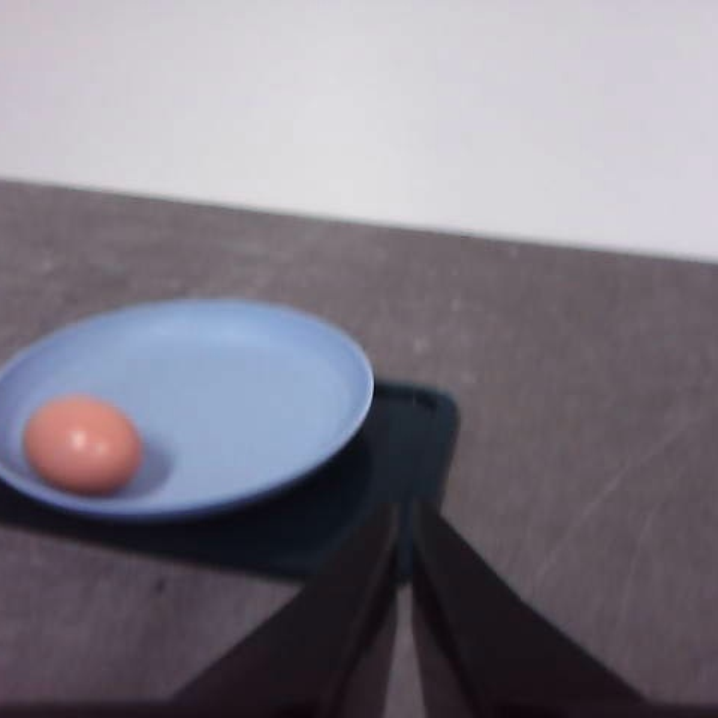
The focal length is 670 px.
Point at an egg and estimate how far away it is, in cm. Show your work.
Pixel: (81, 442)
Opposite edges: (26, 422), (138, 467)
Size in pixels = sqrt((138 - 26)^2 + (467 - 422)^2) = 121 px
Actual size ≈ 5.2 cm
Distance = focal length * actual size / size in pixels = 670 * 5.2 / 121 = 28.8 cm
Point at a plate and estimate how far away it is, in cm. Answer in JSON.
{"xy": [241, 395], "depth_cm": 39.4}
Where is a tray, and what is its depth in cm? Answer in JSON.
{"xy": [397, 456], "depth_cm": 36.3}
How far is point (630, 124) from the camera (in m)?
0.649
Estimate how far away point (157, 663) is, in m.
0.251
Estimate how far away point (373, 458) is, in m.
0.362
